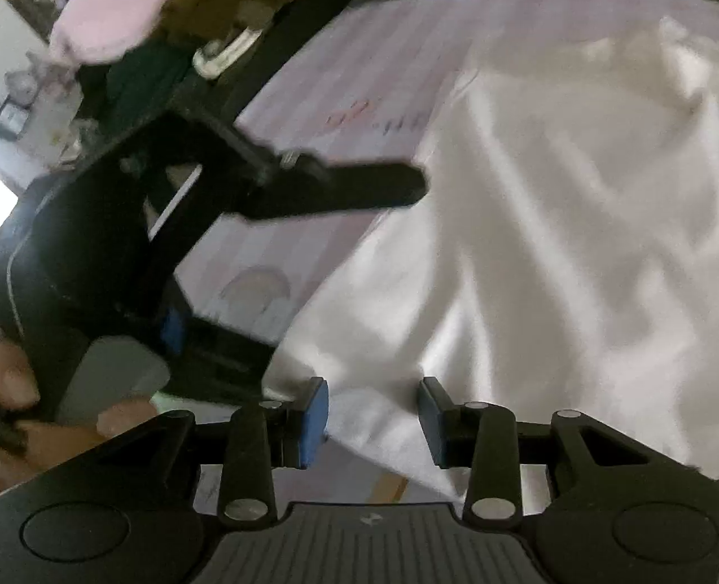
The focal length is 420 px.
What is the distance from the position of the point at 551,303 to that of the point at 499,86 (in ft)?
0.552

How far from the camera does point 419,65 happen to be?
12.91 inches

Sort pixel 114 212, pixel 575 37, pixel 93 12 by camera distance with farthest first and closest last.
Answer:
pixel 93 12 > pixel 575 37 > pixel 114 212

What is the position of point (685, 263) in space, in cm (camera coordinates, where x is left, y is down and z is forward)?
(-15.2, -1.3, 15.5)

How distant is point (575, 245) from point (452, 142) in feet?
0.328

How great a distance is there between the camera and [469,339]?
177 millimetres

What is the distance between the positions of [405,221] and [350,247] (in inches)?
1.70

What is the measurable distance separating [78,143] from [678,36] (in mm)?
797

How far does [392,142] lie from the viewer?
0.286m

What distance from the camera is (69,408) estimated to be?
0.124 metres

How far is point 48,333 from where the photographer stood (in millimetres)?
117

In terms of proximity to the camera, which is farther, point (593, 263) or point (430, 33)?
point (430, 33)

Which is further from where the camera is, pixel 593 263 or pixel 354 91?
pixel 354 91

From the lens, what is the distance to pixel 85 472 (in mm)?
56

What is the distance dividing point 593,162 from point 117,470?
24.3cm

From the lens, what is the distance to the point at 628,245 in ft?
0.568

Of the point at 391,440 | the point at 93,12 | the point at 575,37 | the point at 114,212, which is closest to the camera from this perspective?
the point at 114,212

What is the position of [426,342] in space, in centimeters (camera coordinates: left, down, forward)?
(-2.8, 2.1, 17.9)

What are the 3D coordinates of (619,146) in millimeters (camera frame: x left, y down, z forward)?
(-146, -81, 196)

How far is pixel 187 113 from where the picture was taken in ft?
0.283

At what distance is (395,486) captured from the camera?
16.8cm

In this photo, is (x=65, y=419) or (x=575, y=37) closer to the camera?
(x=65, y=419)
